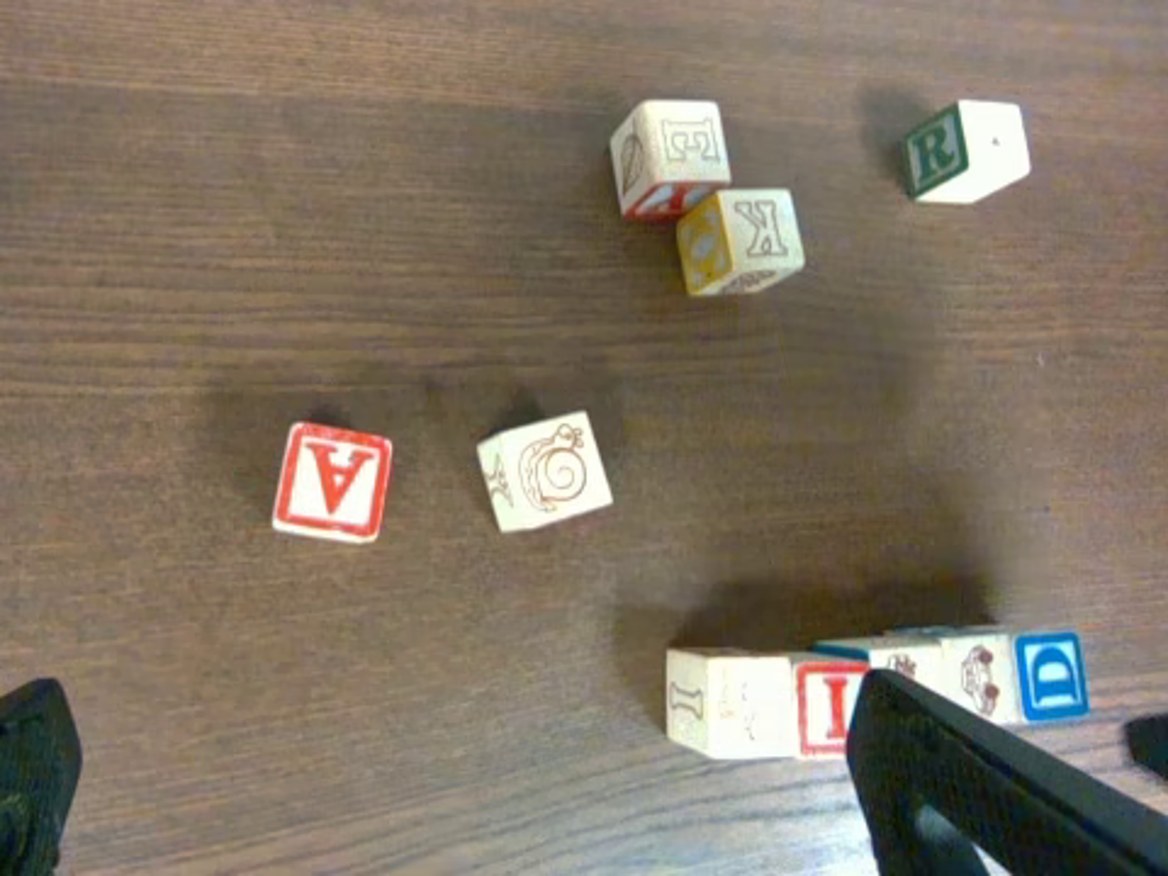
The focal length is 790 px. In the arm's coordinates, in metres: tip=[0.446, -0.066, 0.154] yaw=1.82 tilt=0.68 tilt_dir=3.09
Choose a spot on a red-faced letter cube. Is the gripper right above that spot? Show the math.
Red-faced letter cube: at (337, 478)
Where the gripper would land: (343, 640)
Gap right in the picture ≈ -0.007 m
Gap up in the picture ≈ 0.047 m
Picture right, in the arm's axes = (cos(yaw), sin(yaw)) = (cos(1.82), sin(1.82)) = (-0.247, 0.969)
Picture up, in the arm's axes = (-sin(yaw), cos(yaw)) = (-0.969, -0.247)
Move = gap right × picture right + gap up × picture up = -0.007 × (-0.247, 0.969) + 0.047 × (-0.969, -0.247) = (-0.044, -0.018) m
Goal = tip + move = (0.446, -0.066) + (-0.044, -0.018) = (0.402, -0.084) m
Length of the move = √((-0.044)² + (-0.018)²) = 0.048 m
Lined up (within 0.02 m)? 0.048 ≥ 0.02, so no
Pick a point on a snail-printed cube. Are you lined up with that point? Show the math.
Snail-printed cube: at (546, 470)
Where the gripper would land: (343, 640)
Gap right in the picture ≈ 0.058 m
Gap up in the picture ≈ 0.052 m
Picture right, in the arm's axes = (cos(yaw), sin(yaw)) = (cos(1.82), sin(1.82)) = (-0.247, 0.969)
Picture up, in the arm's axes = (-sin(yaw), cos(yaw)) = (-0.969, -0.247)
Move = gap right × picture right + gap up × picture up = 0.058 × (-0.247, 0.969) + 0.052 × (-0.969, -0.247) = (-0.065, 0.043) m
Goal = tip + move = (0.446, -0.066) + (-0.065, 0.043) = (0.381, -0.023) m
Length of the move = √((-0.065)² + 0.043²) = 0.078 m
Lined up (within 0.02 m)? 0.078 ≥ 0.02, so no
